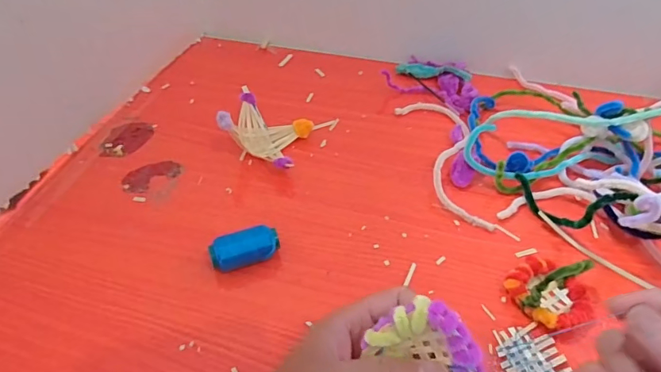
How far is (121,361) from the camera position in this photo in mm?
318

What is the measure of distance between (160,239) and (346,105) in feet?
0.851

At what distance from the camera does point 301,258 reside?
0.382m

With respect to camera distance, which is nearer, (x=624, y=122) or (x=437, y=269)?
(x=437, y=269)

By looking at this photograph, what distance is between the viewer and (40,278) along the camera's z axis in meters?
0.362

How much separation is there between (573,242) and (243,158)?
1.036 feet

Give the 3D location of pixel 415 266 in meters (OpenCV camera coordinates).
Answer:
(0.070, 0.066, 0.377)

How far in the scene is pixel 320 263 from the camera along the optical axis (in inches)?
14.87

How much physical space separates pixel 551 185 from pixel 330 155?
0.722 ft

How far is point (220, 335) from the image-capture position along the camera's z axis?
332 mm

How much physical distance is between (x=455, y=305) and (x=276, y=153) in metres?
0.229

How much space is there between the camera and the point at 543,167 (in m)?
0.445

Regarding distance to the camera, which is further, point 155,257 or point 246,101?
point 246,101

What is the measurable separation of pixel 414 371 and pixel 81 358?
0.240 m

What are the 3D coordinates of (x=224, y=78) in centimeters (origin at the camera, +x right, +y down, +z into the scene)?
(-13.3, -13.5, 57.5)

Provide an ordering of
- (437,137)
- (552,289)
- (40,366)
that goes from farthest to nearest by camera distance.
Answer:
(437,137) > (552,289) > (40,366)

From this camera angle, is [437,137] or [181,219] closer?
[181,219]

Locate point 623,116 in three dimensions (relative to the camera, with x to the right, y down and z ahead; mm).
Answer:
(283, -68, 441)

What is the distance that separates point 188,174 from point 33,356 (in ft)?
0.639

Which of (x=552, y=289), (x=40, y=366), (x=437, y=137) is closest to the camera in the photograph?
(x=40, y=366)

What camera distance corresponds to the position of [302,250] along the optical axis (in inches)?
15.32

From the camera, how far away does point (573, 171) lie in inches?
17.90

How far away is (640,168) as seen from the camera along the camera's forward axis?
0.439 meters
